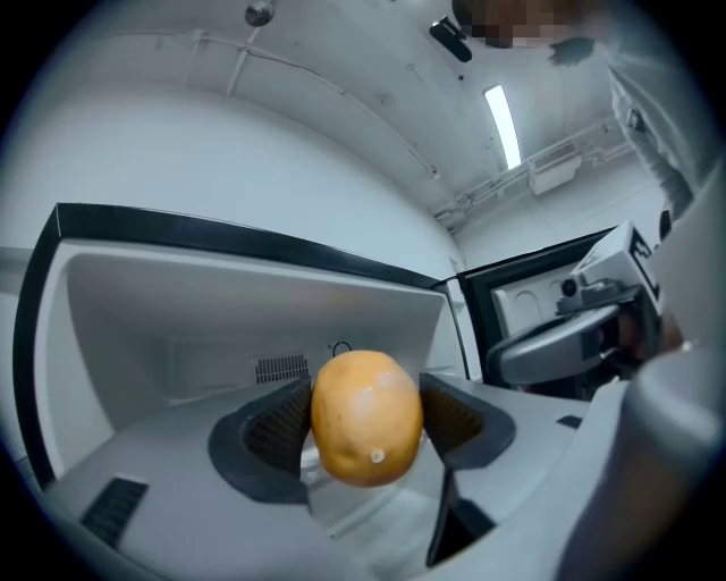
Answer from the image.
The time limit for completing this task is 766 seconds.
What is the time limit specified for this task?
The specified time limit is 766 seconds.
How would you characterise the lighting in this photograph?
Bright, cool-toned indoor lighting
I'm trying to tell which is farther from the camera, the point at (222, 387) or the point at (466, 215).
the point at (466, 215)
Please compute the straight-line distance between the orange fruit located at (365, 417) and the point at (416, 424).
2.6 centimetres
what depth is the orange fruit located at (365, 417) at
5.8 centimetres
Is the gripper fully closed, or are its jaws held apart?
Held apart, around an object
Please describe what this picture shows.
A wide-angle view shows a gripper holding an orange fruit in front of an open, white-lined compartment with a dark frame, in a room with white walls.
